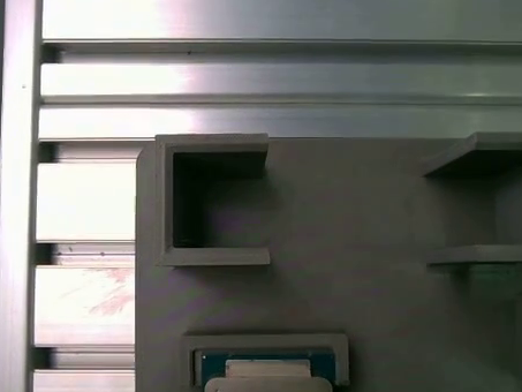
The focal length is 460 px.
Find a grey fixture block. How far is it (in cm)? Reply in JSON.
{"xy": [512, 189], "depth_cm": 15.8}
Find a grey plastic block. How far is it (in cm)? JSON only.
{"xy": [194, 345], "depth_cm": 15.5}
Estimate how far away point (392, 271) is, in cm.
16.9
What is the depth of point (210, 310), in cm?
16.8
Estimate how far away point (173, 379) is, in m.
0.165
